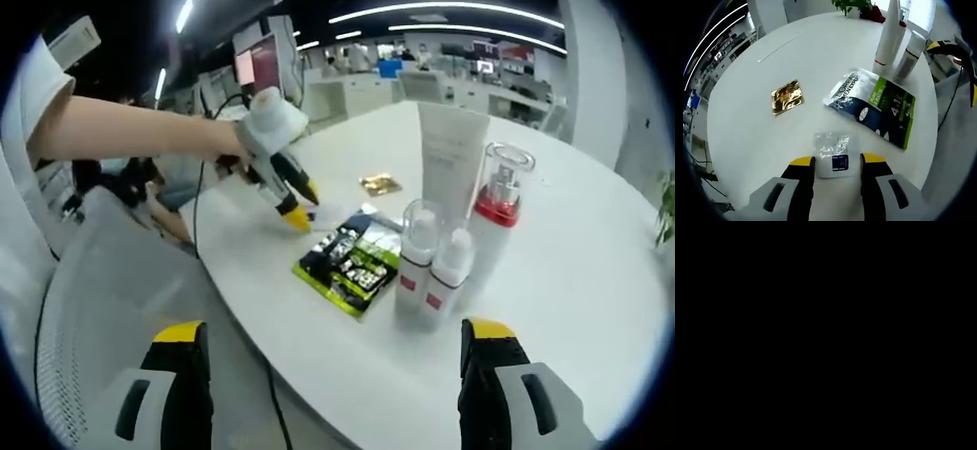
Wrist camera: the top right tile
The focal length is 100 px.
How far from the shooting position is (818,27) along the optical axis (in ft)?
1.266

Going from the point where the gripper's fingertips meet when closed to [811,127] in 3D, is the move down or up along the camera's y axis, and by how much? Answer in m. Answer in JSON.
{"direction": "up", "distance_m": 0.025}

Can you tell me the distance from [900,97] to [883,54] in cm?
8.9

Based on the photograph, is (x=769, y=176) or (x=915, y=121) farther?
(x=915, y=121)

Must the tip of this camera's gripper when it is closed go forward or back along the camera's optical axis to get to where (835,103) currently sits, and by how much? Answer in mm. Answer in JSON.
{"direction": "forward", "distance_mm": 31}

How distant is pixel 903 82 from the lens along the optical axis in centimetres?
17.9

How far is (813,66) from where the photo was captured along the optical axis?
20.9 centimetres

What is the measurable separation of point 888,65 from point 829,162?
0.205 metres

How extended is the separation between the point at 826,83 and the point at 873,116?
105 mm

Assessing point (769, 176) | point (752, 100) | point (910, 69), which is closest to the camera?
point (769, 176)

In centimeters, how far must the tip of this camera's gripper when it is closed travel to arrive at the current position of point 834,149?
0.7

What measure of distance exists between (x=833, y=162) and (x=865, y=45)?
13.13 inches

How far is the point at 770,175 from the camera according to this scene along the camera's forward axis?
107mm

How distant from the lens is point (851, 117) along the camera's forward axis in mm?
144

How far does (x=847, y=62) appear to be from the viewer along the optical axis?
209 millimetres

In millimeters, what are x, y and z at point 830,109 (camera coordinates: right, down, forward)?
(-3, -2, 156)

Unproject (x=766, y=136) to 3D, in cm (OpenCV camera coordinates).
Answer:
(-11.4, 4.6, 13.8)

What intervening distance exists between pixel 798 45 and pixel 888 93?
1.079 feet

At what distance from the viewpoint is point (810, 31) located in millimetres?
355

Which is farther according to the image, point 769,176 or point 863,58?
point 863,58

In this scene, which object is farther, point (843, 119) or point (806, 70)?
point (806, 70)

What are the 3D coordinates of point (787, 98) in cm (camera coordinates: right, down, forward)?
(-8.4, -2.2, 17.0)

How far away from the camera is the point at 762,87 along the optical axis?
193mm

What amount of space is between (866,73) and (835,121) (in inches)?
4.66

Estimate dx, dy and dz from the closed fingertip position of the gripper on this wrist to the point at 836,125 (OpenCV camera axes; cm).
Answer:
(0.9, -2.8, 1.9)

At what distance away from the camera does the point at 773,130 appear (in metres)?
0.143

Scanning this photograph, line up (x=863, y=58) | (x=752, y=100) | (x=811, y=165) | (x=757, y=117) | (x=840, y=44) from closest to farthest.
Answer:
(x=811, y=165) → (x=757, y=117) → (x=752, y=100) → (x=863, y=58) → (x=840, y=44)
